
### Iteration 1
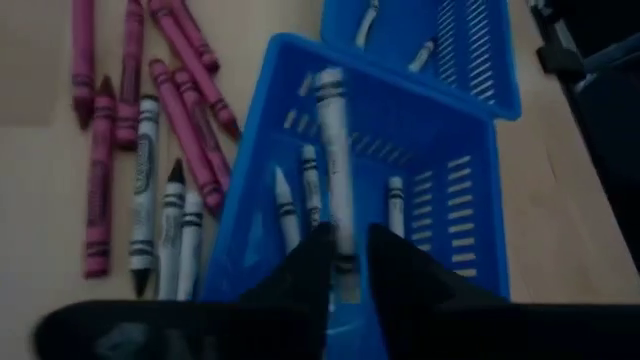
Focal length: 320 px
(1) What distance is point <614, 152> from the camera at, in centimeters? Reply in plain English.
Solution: The camera is 28.8 cm from point <614, 152>.
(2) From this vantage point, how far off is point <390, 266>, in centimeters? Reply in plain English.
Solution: Somewhere near 8.1 cm.

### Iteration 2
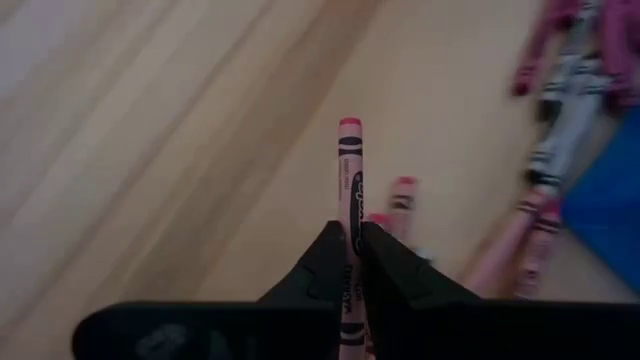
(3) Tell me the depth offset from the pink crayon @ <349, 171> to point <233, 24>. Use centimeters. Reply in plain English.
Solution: 5.0 cm.

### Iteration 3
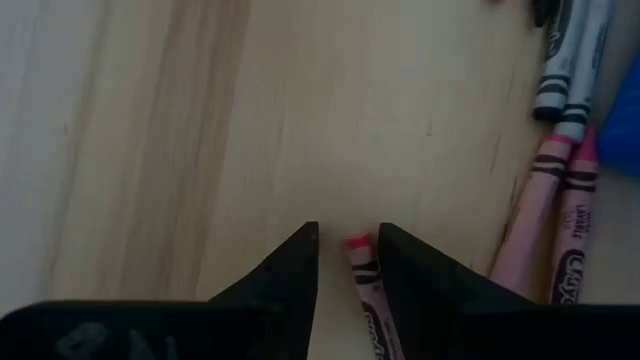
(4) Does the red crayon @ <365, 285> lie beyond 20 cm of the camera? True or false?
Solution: false

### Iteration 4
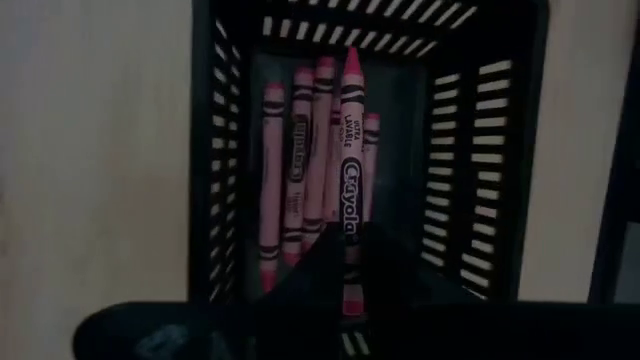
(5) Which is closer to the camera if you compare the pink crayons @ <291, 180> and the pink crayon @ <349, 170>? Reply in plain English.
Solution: The pink crayon is nearer the lens.
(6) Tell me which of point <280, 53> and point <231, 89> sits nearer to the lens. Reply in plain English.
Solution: Point <231, 89> is in front.
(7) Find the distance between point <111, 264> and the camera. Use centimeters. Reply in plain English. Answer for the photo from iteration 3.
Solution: 11.0 cm or so.
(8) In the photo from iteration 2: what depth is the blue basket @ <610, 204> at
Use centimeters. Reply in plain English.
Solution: 15.7 cm or so.
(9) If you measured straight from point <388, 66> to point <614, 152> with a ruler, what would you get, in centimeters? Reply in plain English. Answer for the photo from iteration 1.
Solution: Looks like 27.5 cm.
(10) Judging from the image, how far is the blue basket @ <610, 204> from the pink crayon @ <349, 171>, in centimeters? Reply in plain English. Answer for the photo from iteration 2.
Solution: 14.0 cm or so.
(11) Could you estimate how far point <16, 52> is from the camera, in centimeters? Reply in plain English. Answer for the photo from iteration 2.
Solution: Estimated at 14.6 cm.
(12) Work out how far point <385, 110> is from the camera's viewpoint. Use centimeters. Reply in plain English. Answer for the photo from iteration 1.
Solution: Depth: 15.8 cm.
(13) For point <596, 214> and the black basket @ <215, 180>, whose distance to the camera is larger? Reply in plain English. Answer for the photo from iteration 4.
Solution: Point <596, 214> is further.
